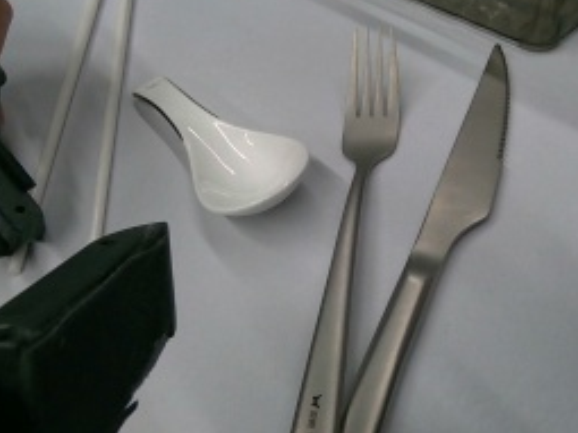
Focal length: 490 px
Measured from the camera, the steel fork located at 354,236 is seventeen centimetres away.
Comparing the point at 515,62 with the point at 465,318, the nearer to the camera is the point at 465,318.
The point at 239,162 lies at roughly twenty centimetres from the camera.
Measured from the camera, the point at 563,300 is fourteen centimetres away.
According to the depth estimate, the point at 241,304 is seventeen centimetres from the camera.
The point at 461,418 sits thirteen centimetres from the camera.
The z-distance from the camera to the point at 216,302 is seventeen centimetres.
